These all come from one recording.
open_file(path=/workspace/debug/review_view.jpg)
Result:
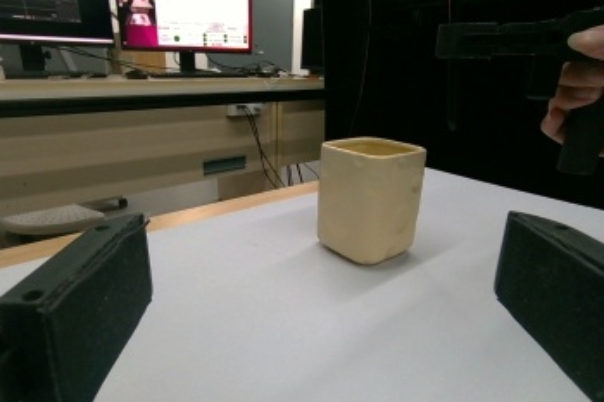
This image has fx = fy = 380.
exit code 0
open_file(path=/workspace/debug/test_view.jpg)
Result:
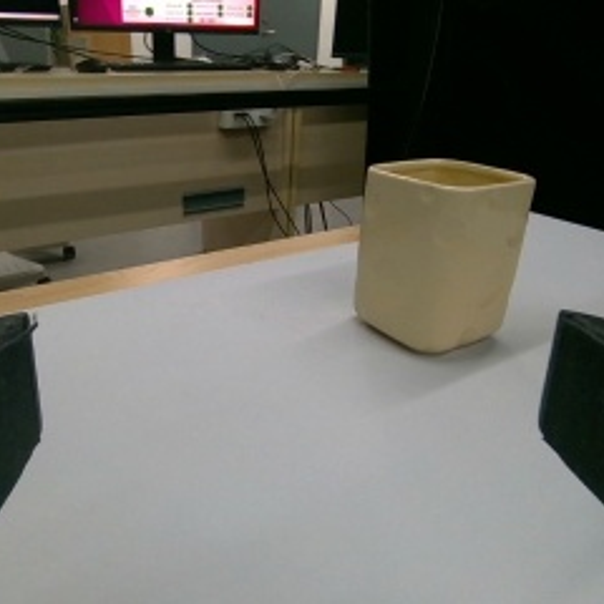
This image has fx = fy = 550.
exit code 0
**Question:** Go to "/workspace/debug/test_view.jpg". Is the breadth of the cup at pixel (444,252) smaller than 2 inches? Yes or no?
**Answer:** No

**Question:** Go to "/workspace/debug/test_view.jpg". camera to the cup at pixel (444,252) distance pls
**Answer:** About 12.5 inches from the camera.

